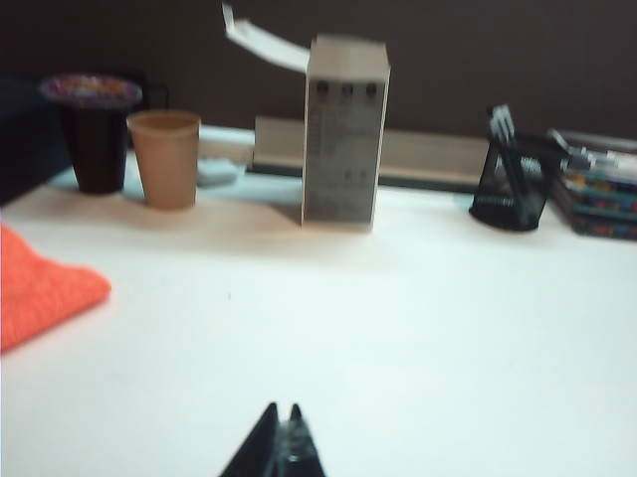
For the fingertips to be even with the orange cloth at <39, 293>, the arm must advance 199 mm.
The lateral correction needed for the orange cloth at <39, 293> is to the left.
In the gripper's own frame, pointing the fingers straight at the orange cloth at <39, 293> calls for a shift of 198 mm left and 112 mm down.
